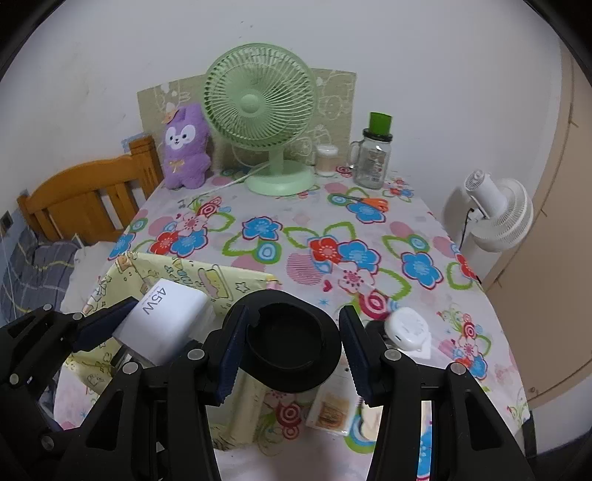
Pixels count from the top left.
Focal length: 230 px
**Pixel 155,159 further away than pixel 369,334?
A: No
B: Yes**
B

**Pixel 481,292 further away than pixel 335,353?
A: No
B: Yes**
B

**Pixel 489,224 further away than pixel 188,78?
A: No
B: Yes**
B

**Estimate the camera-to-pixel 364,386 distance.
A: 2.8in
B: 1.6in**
A

